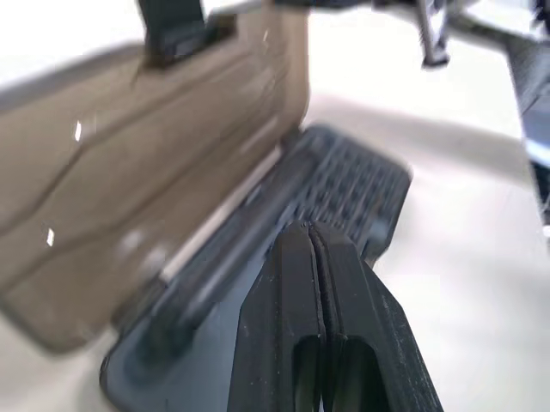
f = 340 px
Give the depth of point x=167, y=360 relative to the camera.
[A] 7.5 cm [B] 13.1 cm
B
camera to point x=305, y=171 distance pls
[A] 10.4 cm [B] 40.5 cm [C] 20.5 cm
C
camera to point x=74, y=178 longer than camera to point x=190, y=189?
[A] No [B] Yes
A
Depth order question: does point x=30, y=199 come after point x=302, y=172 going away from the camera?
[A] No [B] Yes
A
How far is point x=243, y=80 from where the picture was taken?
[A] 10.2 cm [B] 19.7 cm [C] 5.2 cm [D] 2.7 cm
B
